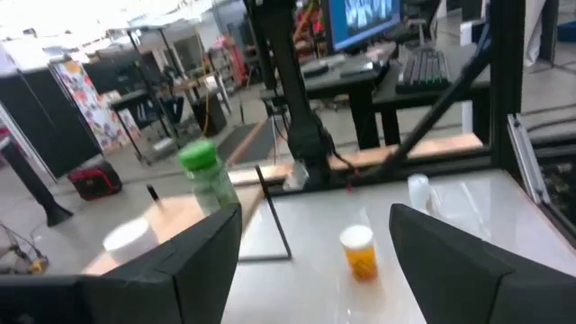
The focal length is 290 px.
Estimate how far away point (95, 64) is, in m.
3.559
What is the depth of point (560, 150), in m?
0.510
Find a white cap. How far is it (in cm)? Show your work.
Pixel: (356, 237)
Edge pixels: (339, 237), (373, 237)
Apparent size = 373 - 339 = 34 px
Actual size ≈ 4.5 cm
Distance from the camera = focal length × actual size / apparent size = 290 × 4.5 / 34 = 38.4 cm
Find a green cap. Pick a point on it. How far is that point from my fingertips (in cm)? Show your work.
Where the fingertips would meet: at (317, 215), depth ≈ 11.0 cm
Green cap: at (196, 156), depth ≈ 34.4 cm
Ahead = object depth - fingertip depth = 34.4 - 11.0 = 23.4 cm
Right of the fingertips ≈ -12.1 cm
Down from the fingertips ≈ -2.9 cm
Total distance = √(ahead² + right² + down²) = √(23.4² + (-12.1)² + (-2.9)²) = 26.5 cm
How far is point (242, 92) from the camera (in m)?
5.379
